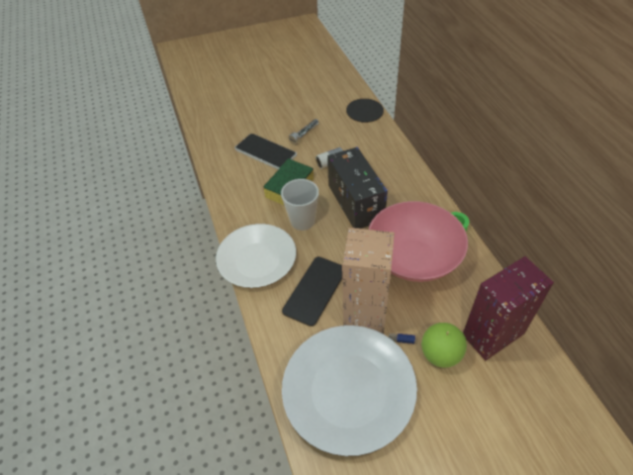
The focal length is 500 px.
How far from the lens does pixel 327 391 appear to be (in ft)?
2.750

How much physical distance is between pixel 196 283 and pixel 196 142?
0.697 meters

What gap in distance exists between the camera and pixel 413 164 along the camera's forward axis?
46.39 inches

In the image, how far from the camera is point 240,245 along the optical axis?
3.408 feet

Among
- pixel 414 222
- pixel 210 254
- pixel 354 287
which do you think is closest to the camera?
pixel 354 287

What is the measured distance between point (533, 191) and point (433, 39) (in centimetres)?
62.8

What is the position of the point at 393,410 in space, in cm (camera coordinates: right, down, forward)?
(12.4, 27.8, 80.5)

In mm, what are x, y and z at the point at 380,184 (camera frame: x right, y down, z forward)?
(129, -107, 1012)

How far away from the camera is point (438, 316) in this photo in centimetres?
92.0

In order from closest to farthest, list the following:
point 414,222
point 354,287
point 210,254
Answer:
point 354,287 → point 414,222 → point 210,254

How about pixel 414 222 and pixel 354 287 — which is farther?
pixel 414 222

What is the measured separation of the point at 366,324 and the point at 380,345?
4.4 centimetres

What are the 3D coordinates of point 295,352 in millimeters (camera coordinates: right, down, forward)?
(-36, 196, 864)

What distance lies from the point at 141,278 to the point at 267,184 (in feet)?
3.072

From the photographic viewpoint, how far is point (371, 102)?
133.0cm

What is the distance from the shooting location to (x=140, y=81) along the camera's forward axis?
2.621m

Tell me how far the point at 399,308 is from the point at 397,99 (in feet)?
4.337

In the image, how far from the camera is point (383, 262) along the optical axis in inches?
29.64

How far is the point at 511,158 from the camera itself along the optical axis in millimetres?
1407

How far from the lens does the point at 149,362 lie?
1635 millimetres

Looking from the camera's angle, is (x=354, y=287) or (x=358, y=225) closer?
(x=354, y=287)

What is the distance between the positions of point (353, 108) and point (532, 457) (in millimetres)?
910
